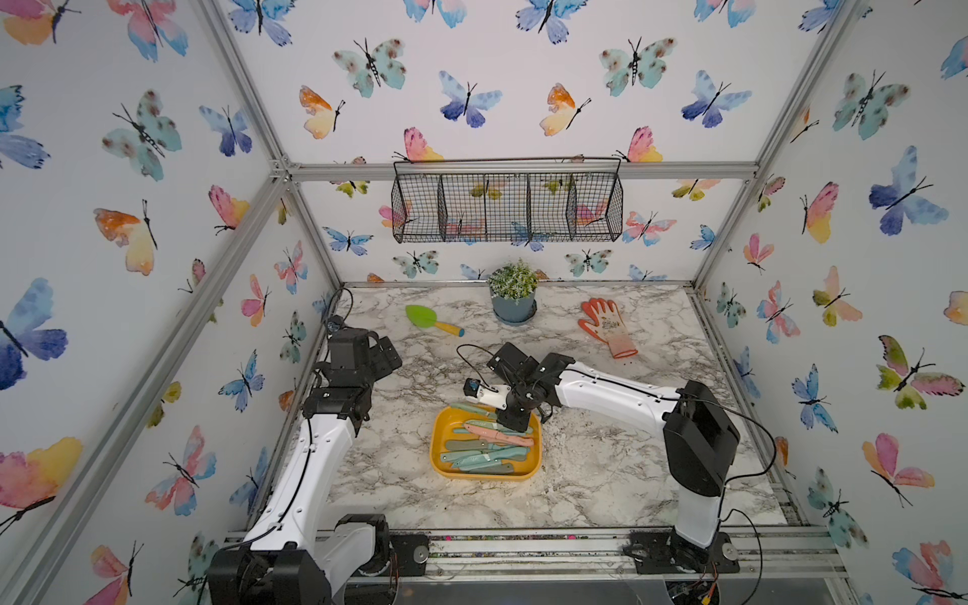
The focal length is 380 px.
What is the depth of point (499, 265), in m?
1.087
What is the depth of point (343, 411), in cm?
54.7
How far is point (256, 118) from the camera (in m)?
0.838
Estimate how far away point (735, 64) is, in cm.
79.1
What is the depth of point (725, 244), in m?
1.120
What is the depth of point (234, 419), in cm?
81.8
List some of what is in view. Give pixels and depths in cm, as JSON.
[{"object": "teal ceramic sheathed knife", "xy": [461, 461], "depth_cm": 85.8}, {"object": "aluminium base rail", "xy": [414, 555], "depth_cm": 75.0}, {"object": "potted green plant", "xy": [513, 285], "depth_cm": 101.3}, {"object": "green toy garden trowel", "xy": [425, 317], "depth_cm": 115.3}, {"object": "red and pink glove", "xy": [607, 323], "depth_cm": 110.7}]
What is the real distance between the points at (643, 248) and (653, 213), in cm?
12.7
